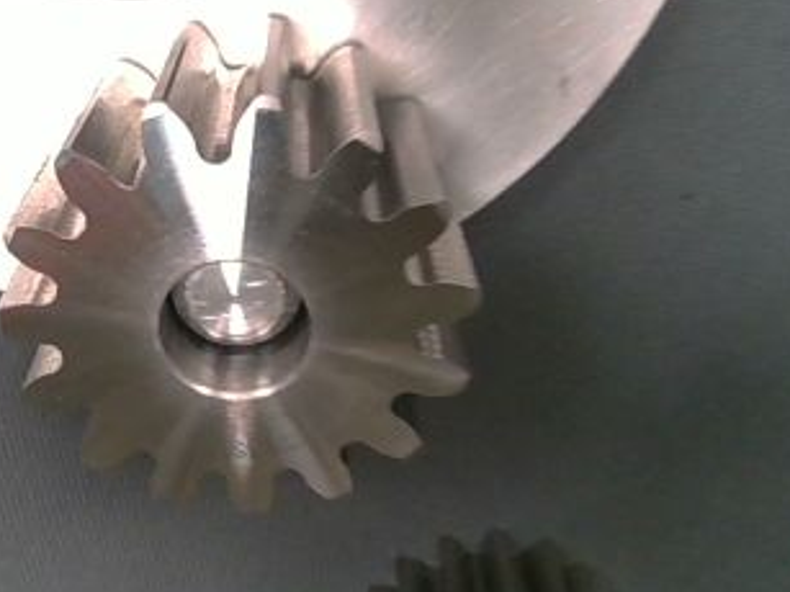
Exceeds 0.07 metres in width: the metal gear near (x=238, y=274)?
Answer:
No
